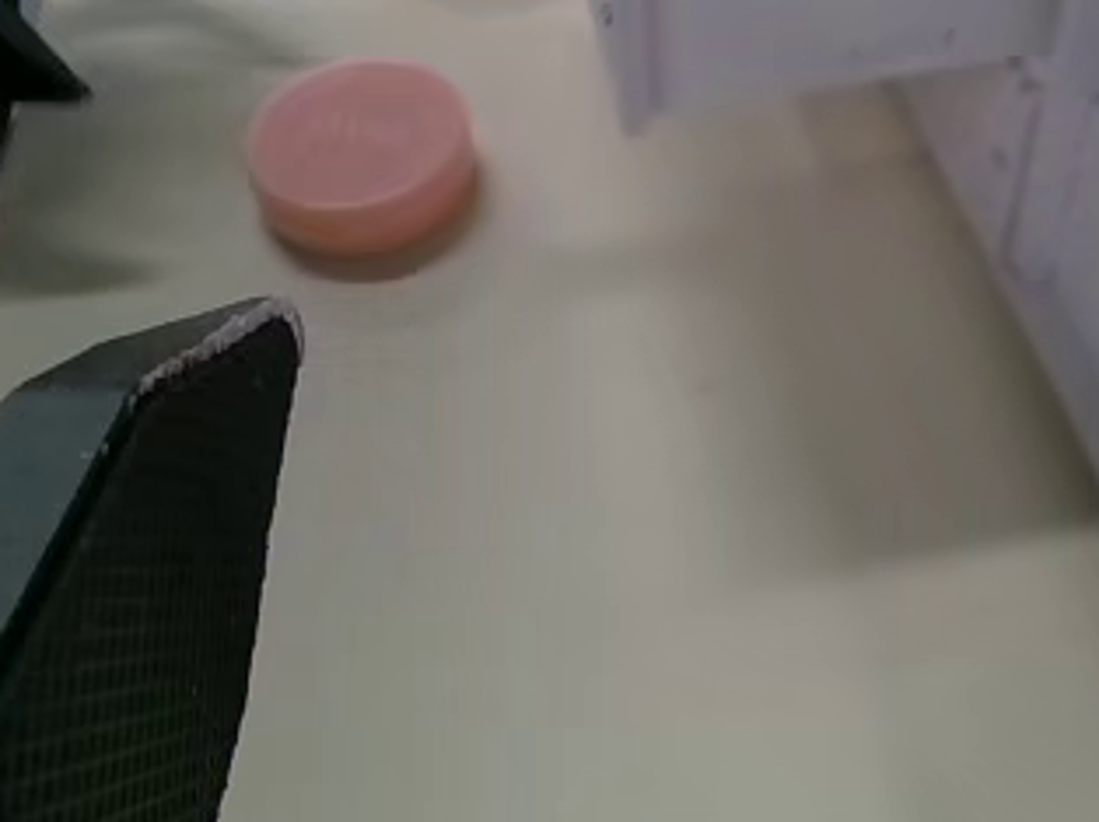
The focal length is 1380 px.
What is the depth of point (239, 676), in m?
0.085
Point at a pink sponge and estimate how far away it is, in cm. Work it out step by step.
Location: (365, 152)
Edges: (253, 180), (469, 137)
Span in the image = √((469 − 253)² + (180 − 137)²) = 220 px
Real span ≈ 5.5 cm
Depth = focal length × real span / span in the image = 1380 × 5.5 / 220 = 34.5 cm
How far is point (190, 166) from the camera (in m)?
0.367
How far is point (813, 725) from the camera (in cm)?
25.5
